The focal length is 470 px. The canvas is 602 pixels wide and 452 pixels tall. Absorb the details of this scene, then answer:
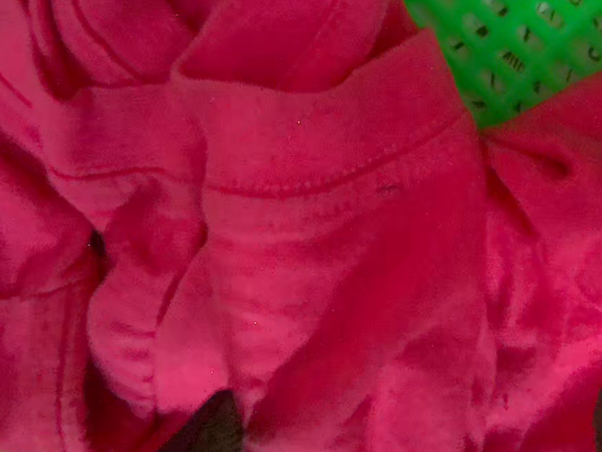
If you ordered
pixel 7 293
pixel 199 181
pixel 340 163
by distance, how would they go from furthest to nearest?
pixel 7 293 → pixel 199 181 → pixel 340 163

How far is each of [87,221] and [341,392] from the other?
0.08 m

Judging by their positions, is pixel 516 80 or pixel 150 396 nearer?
pixel 516 80

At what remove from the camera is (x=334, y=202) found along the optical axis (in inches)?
3.54

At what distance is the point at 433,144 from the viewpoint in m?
0.09

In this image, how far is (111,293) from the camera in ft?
0.42

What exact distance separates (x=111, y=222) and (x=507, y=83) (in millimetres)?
103

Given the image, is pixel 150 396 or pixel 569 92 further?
pixel 150 396

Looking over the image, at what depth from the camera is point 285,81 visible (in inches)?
3.61

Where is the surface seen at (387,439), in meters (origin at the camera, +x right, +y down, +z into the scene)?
(0.019, 0.040, 0.101)

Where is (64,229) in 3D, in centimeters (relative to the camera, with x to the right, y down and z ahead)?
(-5.8, -0.1, 14.1)

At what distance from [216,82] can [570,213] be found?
0.07 metres

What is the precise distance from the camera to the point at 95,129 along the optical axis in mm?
119

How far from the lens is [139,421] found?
13.6cm

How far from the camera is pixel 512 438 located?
111 millimetres

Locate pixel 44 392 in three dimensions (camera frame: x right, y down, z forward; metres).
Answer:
(-0.055, 0.034, 0.131)

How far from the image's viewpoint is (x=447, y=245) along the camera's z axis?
0.299 feet

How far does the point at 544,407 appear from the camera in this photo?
0.354ft

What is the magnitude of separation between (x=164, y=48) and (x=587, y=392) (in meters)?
0.12

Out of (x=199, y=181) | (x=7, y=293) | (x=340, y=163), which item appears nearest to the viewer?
(x=340, y=163)

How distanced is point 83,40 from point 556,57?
109 mm

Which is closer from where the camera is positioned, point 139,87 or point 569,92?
point 569,92

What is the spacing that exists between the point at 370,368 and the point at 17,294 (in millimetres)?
94
